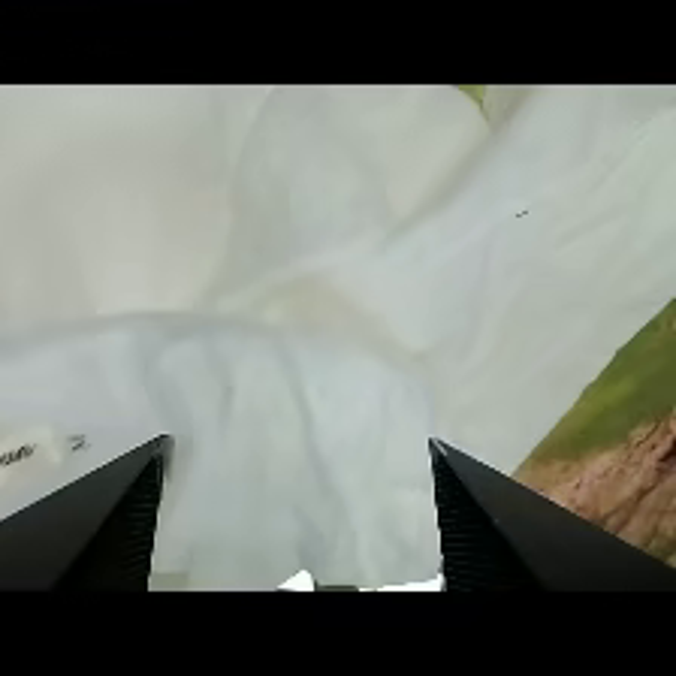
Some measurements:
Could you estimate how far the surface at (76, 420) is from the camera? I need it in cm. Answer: 28.4 centimeters
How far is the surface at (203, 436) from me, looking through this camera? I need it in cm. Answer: 28.6 centimeters
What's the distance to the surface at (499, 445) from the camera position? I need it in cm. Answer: 29.1 centimeters
